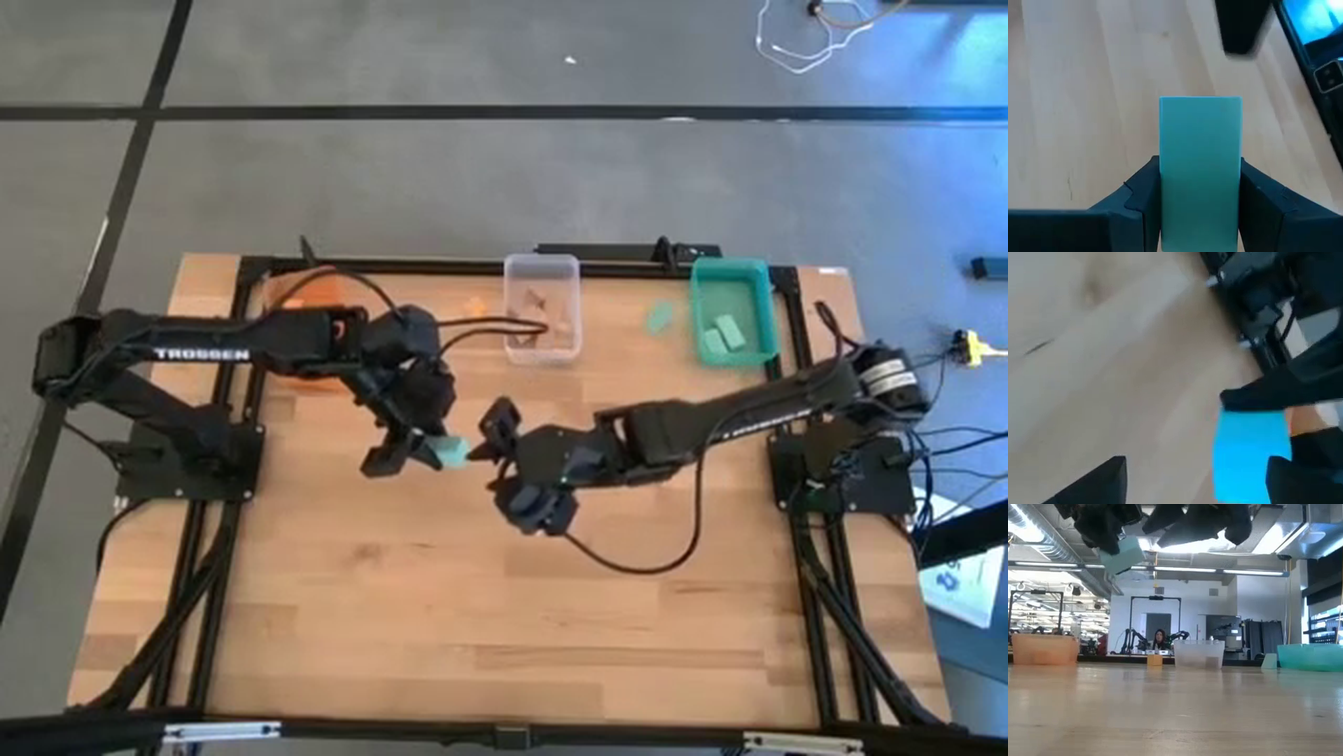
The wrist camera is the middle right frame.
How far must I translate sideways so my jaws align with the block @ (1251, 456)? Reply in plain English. Approximately 2.7 centimeters to the right.
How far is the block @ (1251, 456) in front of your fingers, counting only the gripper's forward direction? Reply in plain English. Around 2.1 centimeters to go.
